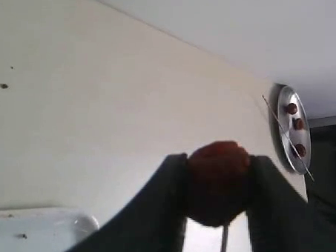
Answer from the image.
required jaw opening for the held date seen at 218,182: 17 mm
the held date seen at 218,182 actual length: 25 mm
